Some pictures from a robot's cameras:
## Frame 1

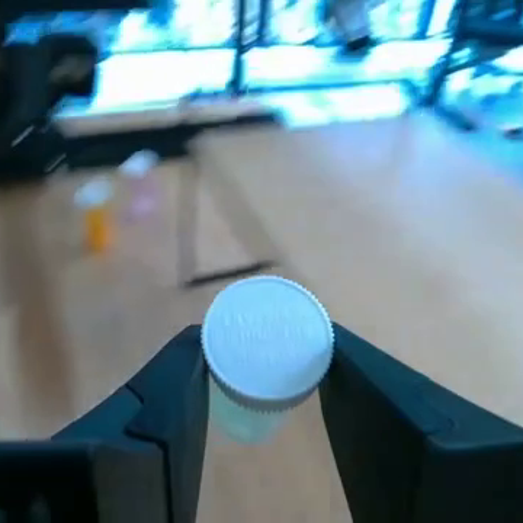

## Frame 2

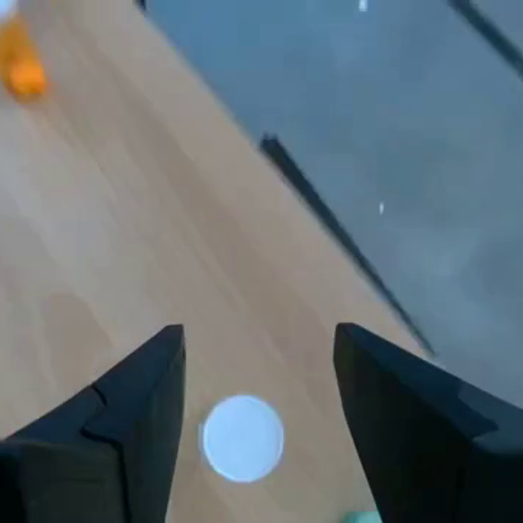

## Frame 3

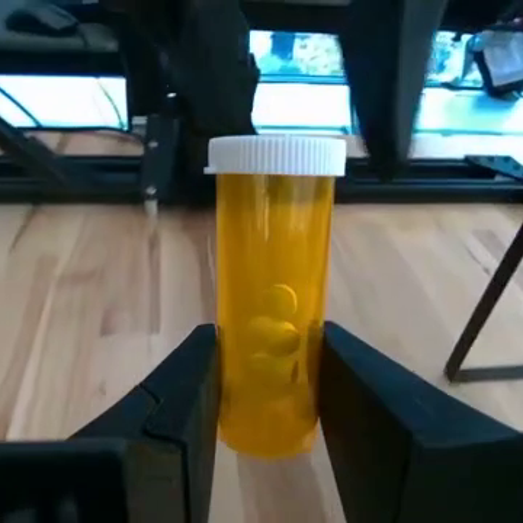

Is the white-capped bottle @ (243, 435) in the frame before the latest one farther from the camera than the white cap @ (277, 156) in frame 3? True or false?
true
